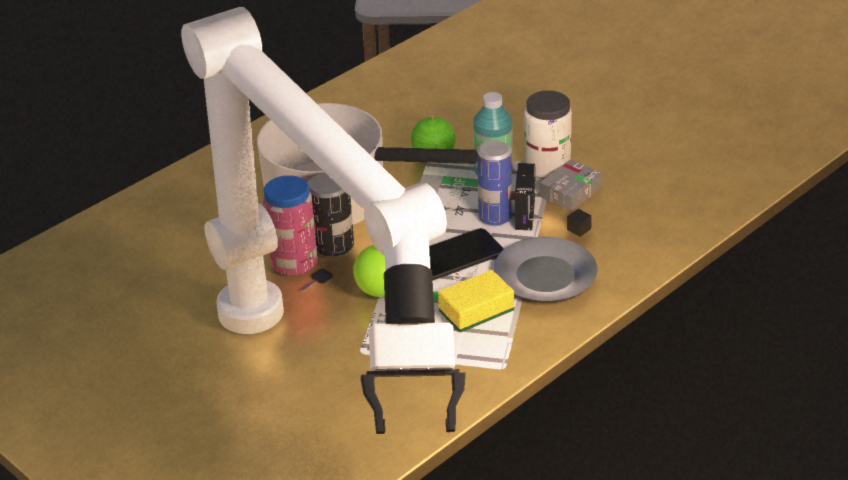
[request] Depth of the key at (319, 278) from the viewer?
[reply] It's about 243 centimeters away.
[request] please estimate depth for the sponge at (476, 301)
[reply] Depth: 232 centimeters.
[request] What's the range from the camera to the box at (570, 185)?
[reply] Roughly 256 centimeters.
[request] Who is nearer to the camera, pixel (487, 54) or pixel (482, 230)?
[reply] Pixel (482, 230), it seems.
